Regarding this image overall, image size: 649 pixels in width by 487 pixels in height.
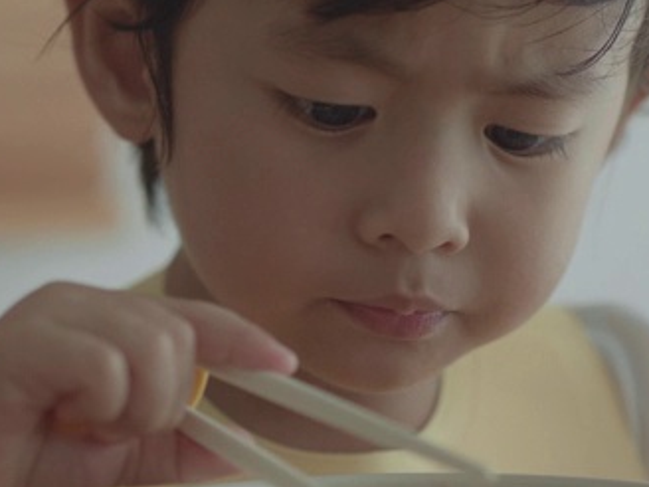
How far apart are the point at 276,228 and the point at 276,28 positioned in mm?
88

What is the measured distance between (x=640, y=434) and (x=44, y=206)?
4.06 ft

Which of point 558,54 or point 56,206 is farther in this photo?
point 56,206

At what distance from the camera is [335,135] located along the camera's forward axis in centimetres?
85

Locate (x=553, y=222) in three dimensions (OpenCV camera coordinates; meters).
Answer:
(0.11, -0.01, 0.92)

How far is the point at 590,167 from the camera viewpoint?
94cm

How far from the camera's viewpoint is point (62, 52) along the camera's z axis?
2.42m

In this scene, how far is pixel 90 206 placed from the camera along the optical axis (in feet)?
7.53

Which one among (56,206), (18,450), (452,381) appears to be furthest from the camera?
(56,206)

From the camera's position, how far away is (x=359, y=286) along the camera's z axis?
2.83 feet

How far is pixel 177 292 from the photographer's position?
1105 mm

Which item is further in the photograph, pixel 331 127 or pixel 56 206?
pixel 56 206

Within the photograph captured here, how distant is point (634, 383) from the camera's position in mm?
1176

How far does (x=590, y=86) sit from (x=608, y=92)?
0.03 meters

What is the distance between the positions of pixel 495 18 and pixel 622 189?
1.77m

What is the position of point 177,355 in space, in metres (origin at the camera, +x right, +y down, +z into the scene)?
(-0.05, 0.04, 0.68)

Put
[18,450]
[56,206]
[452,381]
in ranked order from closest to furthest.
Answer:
[18,450] < [452,381] < [56,206]

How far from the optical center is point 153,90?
3.24 ft

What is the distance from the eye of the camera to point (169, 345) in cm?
68

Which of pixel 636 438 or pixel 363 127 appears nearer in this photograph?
pixel 363 127

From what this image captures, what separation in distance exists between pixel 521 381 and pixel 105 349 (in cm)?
52

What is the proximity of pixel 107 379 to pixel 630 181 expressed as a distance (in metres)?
1.97

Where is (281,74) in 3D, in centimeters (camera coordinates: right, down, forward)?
(-2, -7, 86)
